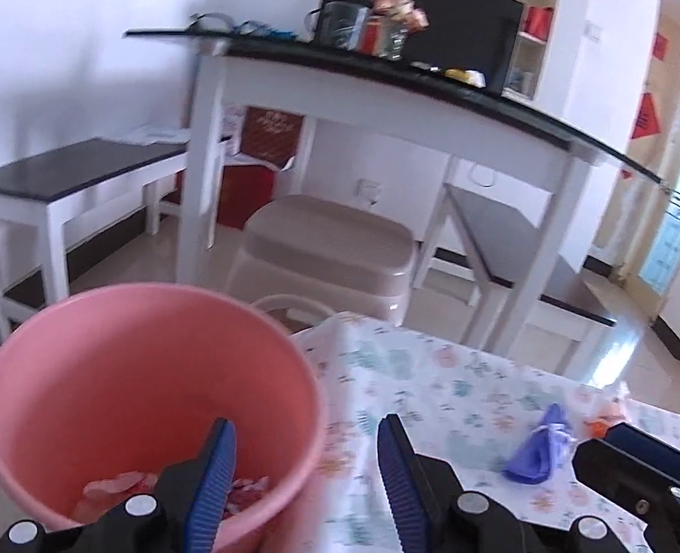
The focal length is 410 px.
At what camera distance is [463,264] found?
180.9 cm

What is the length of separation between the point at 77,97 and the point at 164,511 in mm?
1254

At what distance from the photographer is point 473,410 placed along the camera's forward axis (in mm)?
332

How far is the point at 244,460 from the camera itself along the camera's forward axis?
0.333 meters

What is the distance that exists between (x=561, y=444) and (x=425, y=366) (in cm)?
14.4

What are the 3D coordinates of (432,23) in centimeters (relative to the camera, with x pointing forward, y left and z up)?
(124.3, -33.9, 90.5)

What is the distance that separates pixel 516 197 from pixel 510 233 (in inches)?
26.96

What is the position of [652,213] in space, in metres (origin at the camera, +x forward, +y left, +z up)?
(2.564, -2.497, 0.581)

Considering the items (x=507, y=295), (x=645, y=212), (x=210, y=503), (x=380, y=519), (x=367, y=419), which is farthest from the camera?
(x=645, y=212)

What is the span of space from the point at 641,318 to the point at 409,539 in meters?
3.166

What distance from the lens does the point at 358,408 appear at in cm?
29.2

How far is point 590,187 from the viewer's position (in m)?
1.656

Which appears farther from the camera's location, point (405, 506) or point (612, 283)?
point (612, 283)

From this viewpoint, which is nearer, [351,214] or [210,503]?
[210,503]

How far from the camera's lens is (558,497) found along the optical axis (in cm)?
25.9

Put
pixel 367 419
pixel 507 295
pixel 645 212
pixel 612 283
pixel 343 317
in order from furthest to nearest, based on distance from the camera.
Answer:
pixel 612 283
pixel 645 212
pixel 507 295
pixel 343 317
pixel 367 419

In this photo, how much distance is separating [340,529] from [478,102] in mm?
565

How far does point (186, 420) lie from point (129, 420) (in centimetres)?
5.4

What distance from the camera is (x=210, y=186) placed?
0.671m

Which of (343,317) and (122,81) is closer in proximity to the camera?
(343,317)

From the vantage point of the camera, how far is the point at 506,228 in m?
1.124

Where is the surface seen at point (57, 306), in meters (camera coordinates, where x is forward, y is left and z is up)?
(0.252, 0.208, -0.017)

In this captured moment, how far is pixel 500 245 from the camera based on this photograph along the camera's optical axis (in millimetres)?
927
